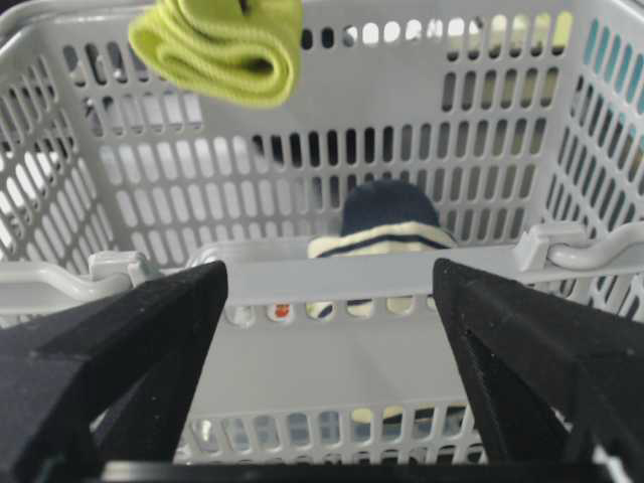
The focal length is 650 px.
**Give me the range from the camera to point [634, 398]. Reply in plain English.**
About 7.8 cm from the camera.

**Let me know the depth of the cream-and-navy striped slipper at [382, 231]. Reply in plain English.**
It's 36.8 cm away.

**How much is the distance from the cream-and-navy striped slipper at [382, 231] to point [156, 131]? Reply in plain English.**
It's about 20.0 cm.

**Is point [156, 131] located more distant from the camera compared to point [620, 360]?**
yes

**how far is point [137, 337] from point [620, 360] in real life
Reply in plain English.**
~6.9 cm

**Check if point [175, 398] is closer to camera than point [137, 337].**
no

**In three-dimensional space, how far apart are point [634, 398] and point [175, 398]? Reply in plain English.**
They're about 8.1 cm apart.

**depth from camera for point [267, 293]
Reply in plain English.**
Depth: 21.5 cm.

